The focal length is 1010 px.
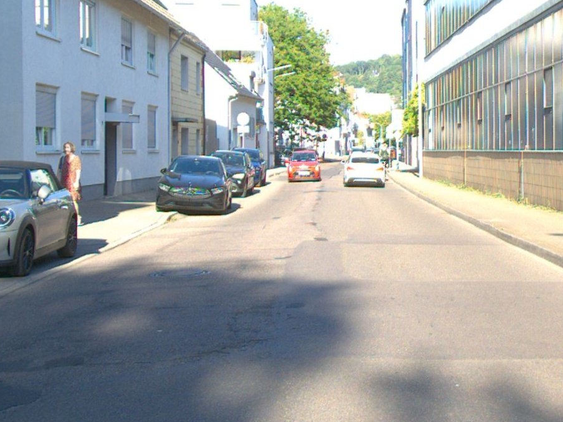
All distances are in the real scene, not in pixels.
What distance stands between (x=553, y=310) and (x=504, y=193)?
19.7 m

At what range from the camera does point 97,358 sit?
832 cm

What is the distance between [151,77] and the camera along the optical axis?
38.0 m

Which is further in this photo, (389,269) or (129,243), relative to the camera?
(129,243)

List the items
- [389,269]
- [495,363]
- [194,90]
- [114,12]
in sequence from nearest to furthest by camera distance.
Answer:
[495,363]
[389,269]
[114,12]
[194,90]

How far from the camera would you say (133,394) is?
22.9 feet

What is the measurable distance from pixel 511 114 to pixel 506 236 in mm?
10275

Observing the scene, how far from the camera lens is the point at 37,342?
905 centimetres

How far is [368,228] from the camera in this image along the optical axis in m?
20.9

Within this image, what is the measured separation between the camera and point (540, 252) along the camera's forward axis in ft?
51.2

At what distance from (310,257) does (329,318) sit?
18.2ft

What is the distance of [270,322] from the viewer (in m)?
9.43

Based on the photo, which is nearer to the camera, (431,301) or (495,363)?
(495,363)

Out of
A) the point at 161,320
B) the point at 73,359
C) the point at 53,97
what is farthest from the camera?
the point at 53,97

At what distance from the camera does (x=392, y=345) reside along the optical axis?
26.9 feet

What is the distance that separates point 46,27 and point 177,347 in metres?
19.3

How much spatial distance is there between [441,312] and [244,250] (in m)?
7.36

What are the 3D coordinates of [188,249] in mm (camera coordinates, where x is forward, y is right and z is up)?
(17500, -1561, -609)

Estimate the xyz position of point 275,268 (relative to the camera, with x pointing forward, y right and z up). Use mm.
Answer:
(14063, -74, -744)

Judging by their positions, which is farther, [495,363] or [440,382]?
[495,363]

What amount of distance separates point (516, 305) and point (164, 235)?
11.8m

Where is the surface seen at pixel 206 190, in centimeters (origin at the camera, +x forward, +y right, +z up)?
(2602, -188, 51)

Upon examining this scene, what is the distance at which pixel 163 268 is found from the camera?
574 inches
